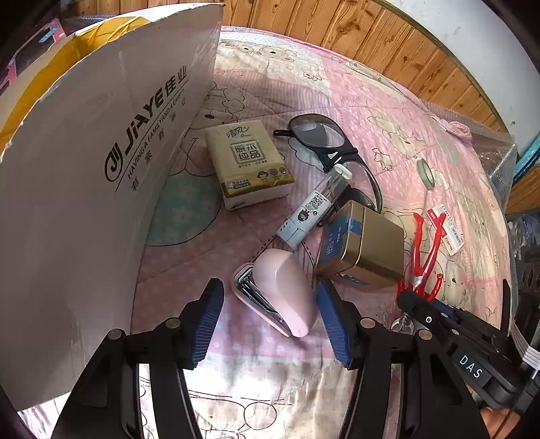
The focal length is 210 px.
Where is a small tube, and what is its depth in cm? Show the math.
Position in the image: (293, 230)
Endpoints: (306, 197), (325, 213)
Size in the image = √((325 - 306)² + (213 - 197)²) = 25 px
Real size ≈ 1.8 cm
Depth = focal length × real size / size in the image = 210 × 1.8 / 25 = 15.1 cm
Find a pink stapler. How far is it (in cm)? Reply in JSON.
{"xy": [272, 285], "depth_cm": 11.5}
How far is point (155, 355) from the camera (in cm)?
5.5
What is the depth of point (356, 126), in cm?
24.9
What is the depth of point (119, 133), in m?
0.069
